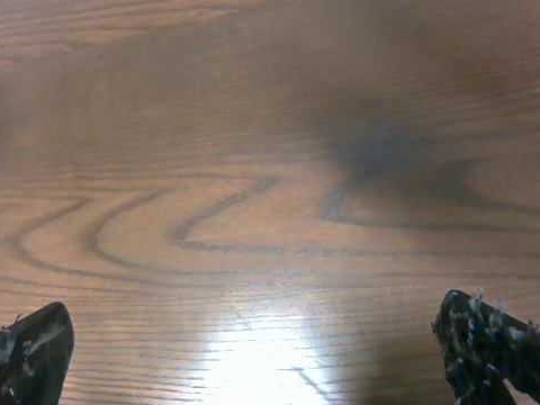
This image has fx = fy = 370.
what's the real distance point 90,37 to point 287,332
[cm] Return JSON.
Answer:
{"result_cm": 38}
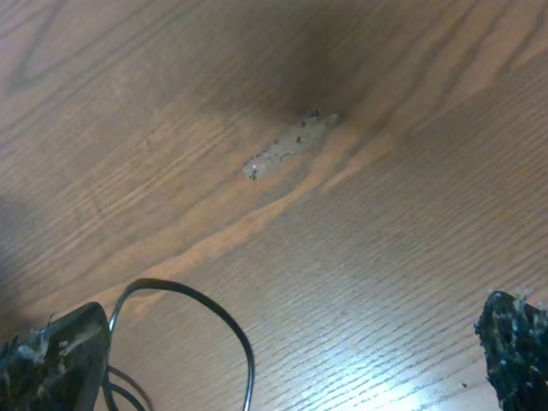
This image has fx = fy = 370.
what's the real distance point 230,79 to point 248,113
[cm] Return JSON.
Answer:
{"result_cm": 3}
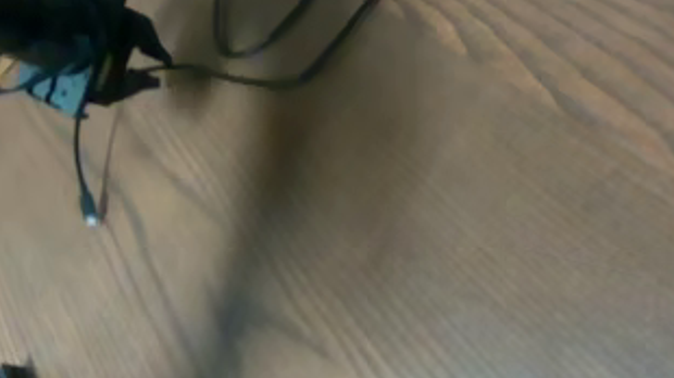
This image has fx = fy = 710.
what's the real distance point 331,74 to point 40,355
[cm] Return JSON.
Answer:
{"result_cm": 32}
